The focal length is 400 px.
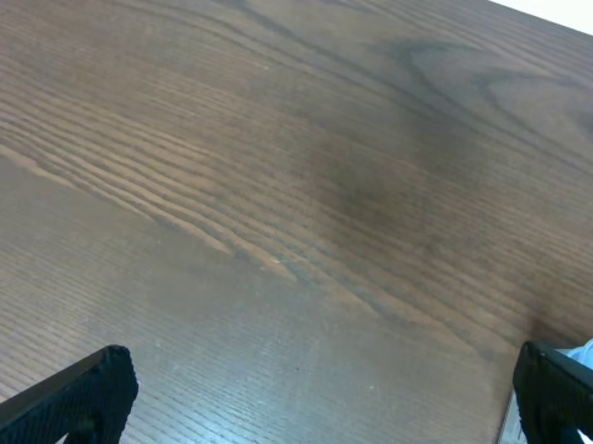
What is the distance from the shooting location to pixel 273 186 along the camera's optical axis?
14.25 inches

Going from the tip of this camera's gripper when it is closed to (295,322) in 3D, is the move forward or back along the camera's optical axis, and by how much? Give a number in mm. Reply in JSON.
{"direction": "forward", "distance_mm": 236}

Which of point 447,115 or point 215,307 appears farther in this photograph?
point 447,115

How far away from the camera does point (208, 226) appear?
0.35 metres

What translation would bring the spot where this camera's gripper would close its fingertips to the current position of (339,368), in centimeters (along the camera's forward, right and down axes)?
(22.5, 3.1, 8.4)

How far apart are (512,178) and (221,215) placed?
26.5cm

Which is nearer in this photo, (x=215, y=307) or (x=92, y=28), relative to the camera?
(x=215, y=307)

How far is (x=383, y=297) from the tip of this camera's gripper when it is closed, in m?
0.25

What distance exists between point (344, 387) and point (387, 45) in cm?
32.4

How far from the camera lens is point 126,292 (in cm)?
34.2

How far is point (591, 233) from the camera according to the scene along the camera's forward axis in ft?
1.12

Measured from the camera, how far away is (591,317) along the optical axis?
0.32m

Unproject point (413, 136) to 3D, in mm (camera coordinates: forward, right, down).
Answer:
(370, 109, -80)

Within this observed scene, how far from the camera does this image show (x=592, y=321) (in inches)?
12.68

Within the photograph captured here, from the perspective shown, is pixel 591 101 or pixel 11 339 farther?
pixel 591 101

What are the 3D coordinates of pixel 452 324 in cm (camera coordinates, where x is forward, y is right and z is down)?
(32.6, 13.0, 8.5)

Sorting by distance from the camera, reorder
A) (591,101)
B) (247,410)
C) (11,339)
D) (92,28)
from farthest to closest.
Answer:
1. (92,28)
2. (591,101)
3. (11,339)
4. (247,410)

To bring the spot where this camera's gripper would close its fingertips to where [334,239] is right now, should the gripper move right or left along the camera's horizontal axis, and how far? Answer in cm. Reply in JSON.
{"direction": "right", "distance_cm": 2.9}

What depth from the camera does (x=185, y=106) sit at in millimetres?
386

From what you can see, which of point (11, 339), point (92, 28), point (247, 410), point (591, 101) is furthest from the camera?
point (92, 28)

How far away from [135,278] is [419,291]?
240mm

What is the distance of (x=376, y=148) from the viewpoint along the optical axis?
1.207 ft

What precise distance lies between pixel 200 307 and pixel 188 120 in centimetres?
17.5

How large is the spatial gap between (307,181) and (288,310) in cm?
11.4

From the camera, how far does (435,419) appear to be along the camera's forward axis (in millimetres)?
308

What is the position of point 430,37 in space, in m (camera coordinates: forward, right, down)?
(0.397, 0.136, -0.187)

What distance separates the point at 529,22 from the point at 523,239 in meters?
0.23
